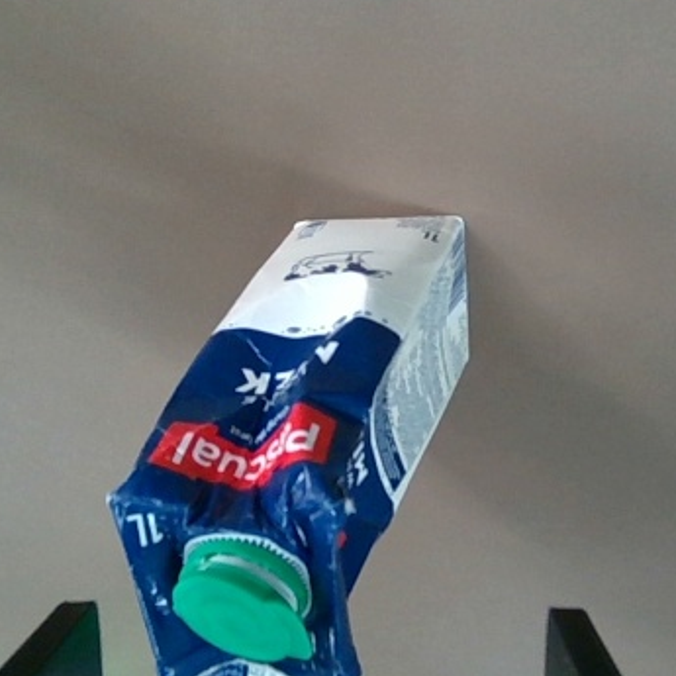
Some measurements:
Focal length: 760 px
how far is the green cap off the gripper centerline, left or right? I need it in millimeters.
left 19

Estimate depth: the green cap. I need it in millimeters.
162

